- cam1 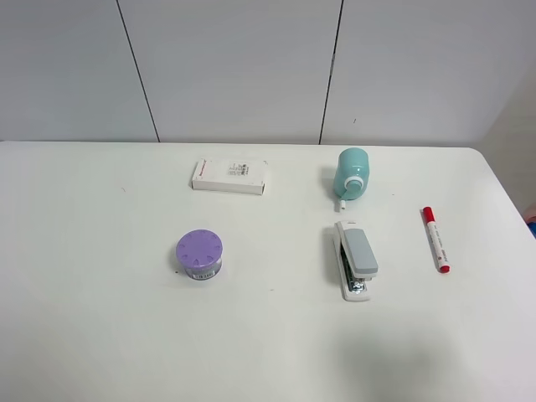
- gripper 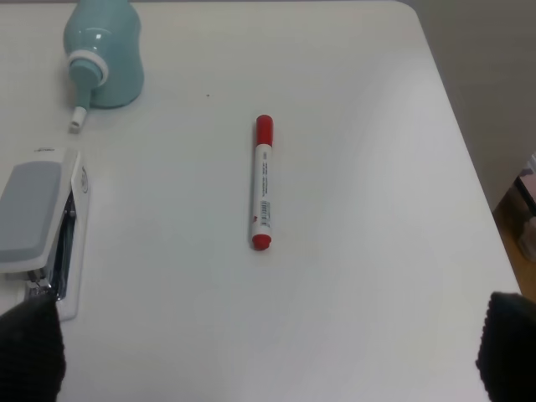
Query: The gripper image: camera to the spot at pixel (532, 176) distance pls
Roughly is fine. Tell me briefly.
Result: Depth: 139 cm.
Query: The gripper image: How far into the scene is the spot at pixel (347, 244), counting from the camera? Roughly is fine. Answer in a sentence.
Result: The spot at pixel (347, 244) sits about 40 cm away.
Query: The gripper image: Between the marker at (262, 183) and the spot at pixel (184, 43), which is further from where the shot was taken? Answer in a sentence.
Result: My answer is the spot at pixel (184, 43).
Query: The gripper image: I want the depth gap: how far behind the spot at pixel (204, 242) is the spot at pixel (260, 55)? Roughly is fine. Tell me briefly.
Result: By about 15 cm.
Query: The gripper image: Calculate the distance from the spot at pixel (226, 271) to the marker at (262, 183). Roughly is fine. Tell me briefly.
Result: Close to 8 cm.
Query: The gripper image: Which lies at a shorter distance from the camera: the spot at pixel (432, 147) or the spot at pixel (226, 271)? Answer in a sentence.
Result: It looks like the spot at pixel (226, 271) is nearer.
